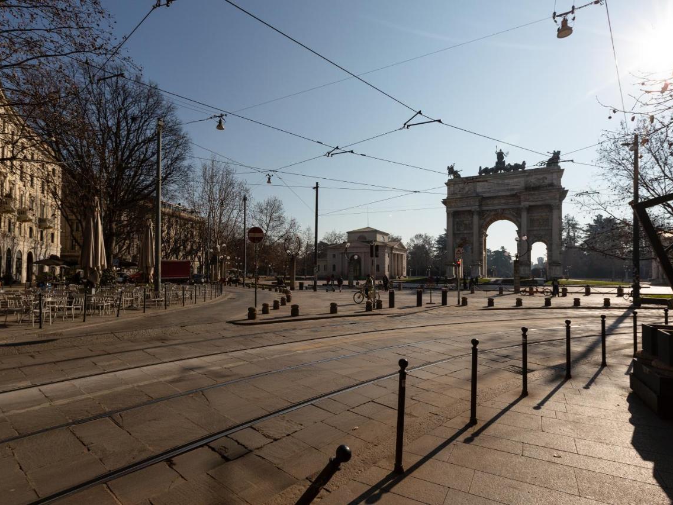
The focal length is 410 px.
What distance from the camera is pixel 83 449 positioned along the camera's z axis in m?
3.73

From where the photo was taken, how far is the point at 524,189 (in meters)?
64.7

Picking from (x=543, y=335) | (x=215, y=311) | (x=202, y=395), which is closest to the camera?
(x=202, y=395)

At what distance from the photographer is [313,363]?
286 inches

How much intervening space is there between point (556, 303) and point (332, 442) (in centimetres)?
2678

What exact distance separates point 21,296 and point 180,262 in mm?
18175

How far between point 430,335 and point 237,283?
4098 centimetres

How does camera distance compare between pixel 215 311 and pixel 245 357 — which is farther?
pixel 215 311

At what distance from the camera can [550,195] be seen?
207 ft

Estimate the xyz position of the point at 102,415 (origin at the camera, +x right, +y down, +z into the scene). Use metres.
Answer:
(-2.63, 1.83, 4.50)

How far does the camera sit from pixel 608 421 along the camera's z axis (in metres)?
4.94

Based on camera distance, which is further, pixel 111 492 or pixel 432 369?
pixel 432 369

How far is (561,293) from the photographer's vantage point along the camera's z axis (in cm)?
3613

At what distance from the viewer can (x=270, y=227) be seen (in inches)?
2238

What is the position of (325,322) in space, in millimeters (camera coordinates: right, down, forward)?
(-357, 2274, 13332)

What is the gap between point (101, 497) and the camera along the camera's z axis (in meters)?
3.01

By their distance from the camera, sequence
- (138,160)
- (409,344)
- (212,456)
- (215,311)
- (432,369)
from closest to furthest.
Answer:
(212,456)
(432,369)
(409,344)
(215,311)
(138,160)

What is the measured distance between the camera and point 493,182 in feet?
220

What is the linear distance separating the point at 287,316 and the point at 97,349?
6858 mm

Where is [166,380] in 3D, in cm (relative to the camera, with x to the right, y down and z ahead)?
(-250, 188, 590)

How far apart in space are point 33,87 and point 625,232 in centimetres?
3174

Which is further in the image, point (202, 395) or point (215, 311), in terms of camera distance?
point (215, 311)

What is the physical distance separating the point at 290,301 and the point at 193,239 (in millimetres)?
38026
